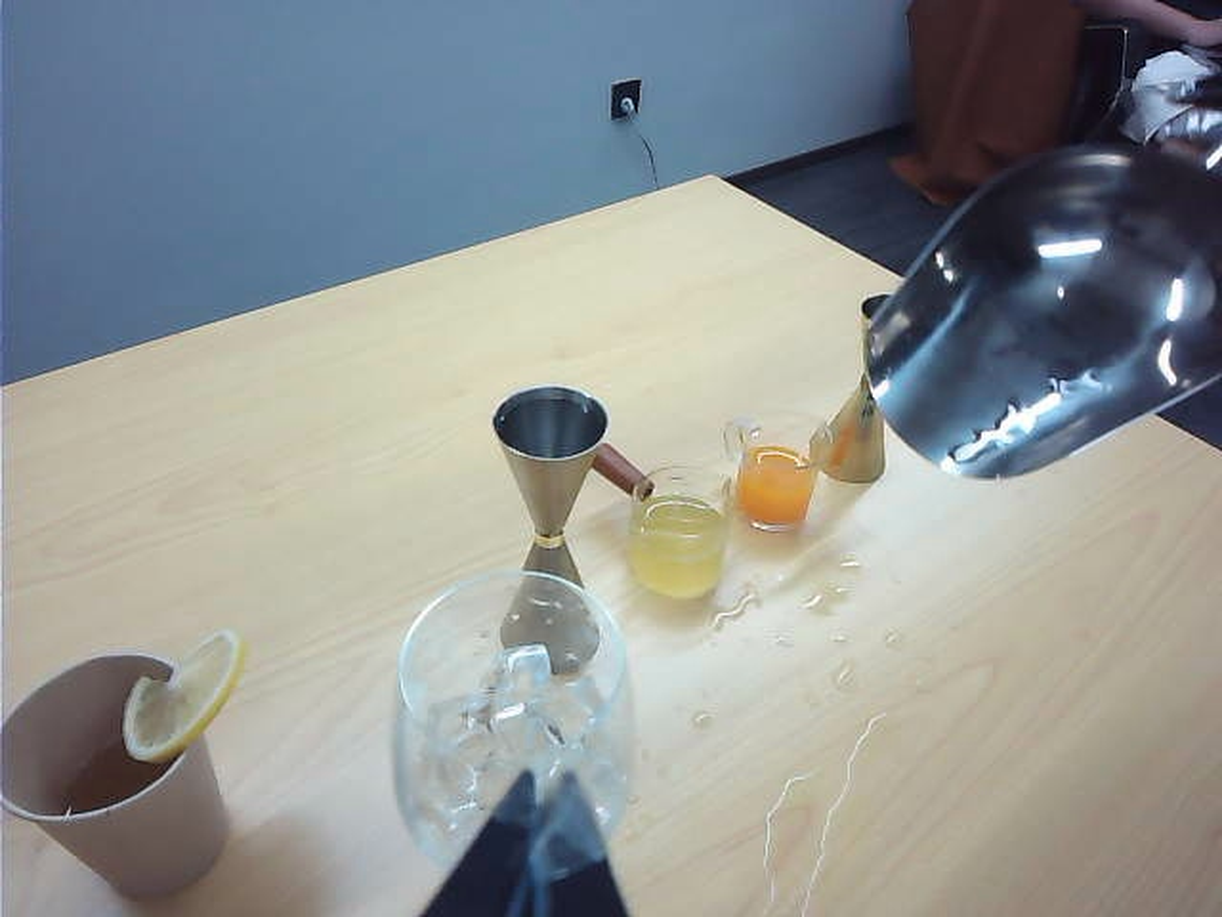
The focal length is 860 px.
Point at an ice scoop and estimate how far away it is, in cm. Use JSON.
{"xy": [1051, 316], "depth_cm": 29.8}
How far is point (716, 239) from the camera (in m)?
0.870
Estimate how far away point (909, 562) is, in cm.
55.9
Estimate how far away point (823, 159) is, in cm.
299.8
